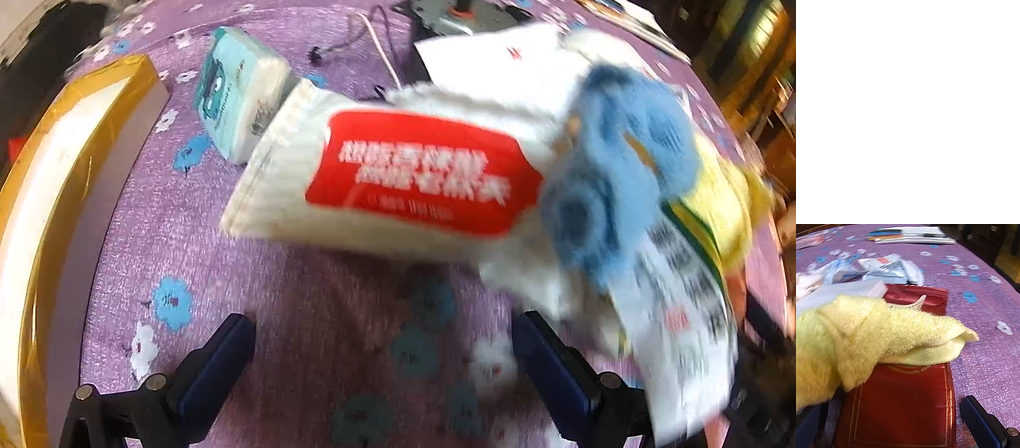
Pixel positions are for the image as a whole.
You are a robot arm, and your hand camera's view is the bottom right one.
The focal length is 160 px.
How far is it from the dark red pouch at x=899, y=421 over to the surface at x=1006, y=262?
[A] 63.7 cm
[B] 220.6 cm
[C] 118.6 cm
[B] 220.6 cm
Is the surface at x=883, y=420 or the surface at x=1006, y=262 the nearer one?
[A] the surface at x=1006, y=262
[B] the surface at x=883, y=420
[B] the surface at x=883, y=420
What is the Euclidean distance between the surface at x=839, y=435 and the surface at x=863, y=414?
1.6 cm
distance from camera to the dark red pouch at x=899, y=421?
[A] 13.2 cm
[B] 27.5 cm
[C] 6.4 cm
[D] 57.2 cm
[C] 6.4 cm
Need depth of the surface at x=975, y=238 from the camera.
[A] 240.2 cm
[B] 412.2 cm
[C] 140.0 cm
[A] 240.2 cm
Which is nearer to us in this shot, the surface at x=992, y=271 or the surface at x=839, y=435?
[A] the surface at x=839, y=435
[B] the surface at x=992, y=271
[A] the surface at x=839, y=435
